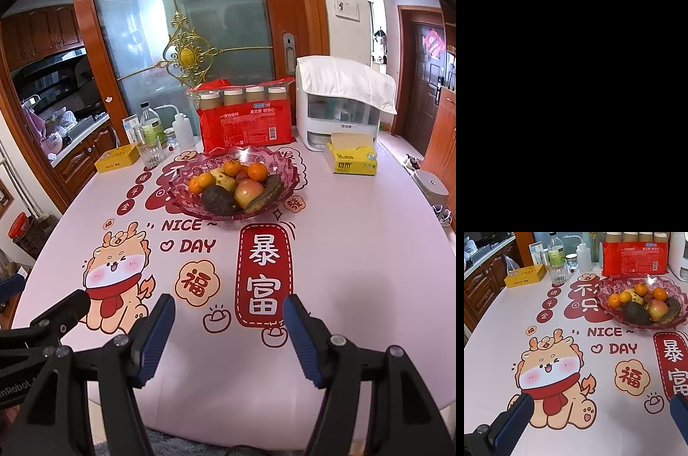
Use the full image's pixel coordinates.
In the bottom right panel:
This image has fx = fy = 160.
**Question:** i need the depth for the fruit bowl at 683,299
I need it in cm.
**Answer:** It's 42.5 centimeters away.

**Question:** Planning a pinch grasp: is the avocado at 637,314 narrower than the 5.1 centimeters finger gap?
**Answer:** no

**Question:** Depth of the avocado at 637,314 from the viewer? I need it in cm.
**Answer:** Maybe 39.7 centimeters.

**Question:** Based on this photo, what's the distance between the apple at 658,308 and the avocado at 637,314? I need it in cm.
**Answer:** Around 6.4 centimeters, point to point.

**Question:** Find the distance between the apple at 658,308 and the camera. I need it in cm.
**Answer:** The apple at 658,308 sits about 40.4 centimeters away.

